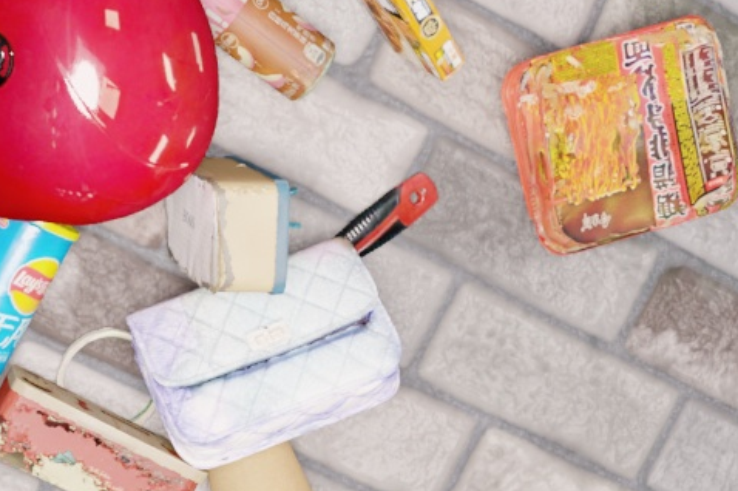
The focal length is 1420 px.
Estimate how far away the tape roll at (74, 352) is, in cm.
114.5
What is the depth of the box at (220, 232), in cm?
105.8
